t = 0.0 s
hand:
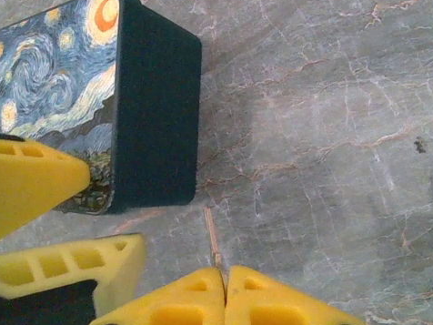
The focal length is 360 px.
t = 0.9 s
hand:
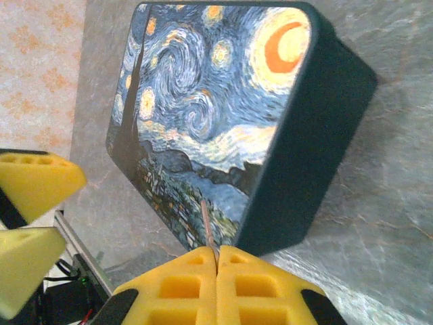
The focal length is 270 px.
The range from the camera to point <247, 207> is 4.6 inches.
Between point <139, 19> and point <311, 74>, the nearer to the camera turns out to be point <311, 74>.
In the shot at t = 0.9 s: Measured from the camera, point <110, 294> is 15.8 inches away.
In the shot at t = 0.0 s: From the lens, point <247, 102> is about 9.0 inches away.
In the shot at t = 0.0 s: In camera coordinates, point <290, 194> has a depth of 8.2 inches.
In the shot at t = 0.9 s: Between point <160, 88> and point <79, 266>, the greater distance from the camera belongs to point <79, 266>.
